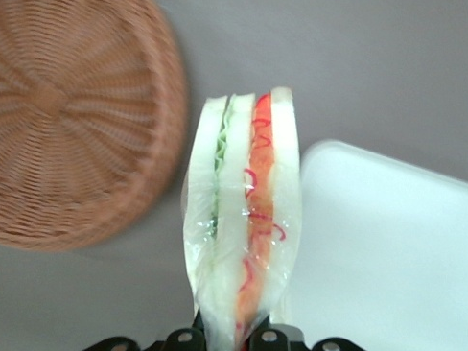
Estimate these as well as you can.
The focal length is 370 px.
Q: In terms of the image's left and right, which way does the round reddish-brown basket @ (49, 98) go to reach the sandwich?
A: right
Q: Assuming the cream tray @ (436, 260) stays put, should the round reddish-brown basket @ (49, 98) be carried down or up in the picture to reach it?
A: down
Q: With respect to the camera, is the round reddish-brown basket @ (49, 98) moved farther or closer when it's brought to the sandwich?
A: closer
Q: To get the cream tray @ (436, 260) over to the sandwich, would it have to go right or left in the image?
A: left
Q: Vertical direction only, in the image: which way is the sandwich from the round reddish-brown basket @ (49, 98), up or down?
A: down
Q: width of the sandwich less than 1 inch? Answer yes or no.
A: no
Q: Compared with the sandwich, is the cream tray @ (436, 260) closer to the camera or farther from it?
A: farther
